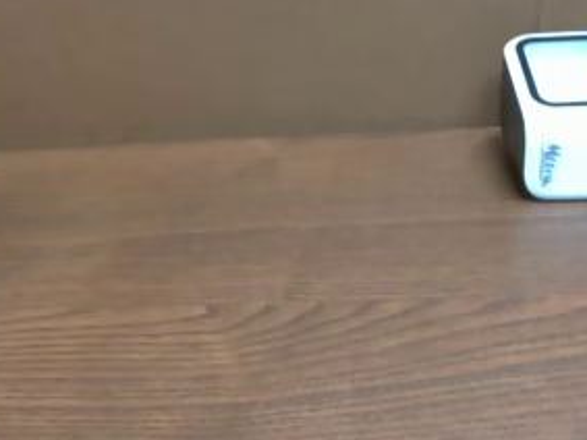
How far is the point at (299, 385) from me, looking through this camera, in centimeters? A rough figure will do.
35
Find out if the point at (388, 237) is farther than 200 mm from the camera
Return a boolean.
true
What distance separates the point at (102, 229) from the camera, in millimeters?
495
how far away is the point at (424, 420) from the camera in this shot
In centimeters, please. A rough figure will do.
32
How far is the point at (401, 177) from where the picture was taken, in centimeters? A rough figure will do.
54
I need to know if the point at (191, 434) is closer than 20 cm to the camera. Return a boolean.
false
